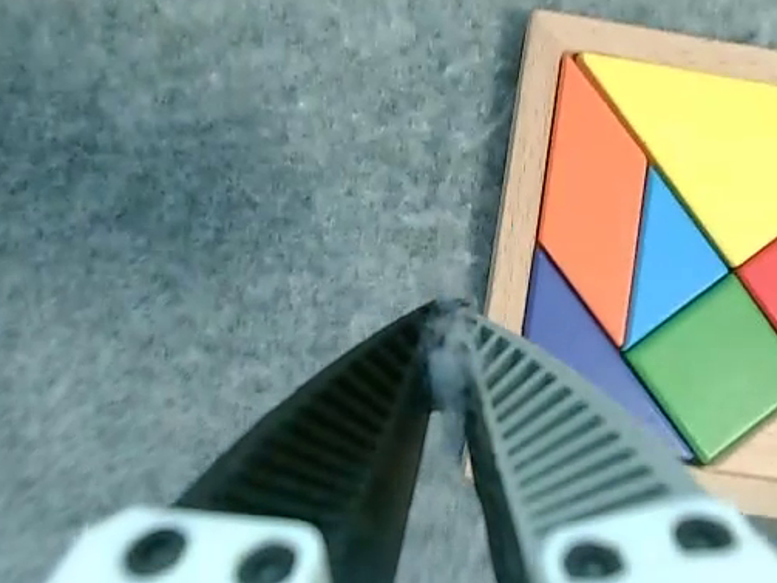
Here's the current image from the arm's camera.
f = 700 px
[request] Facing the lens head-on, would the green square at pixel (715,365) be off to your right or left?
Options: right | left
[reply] left
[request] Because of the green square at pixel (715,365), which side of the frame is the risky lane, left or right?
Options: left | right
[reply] right
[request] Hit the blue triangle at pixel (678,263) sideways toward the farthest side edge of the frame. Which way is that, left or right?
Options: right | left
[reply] left
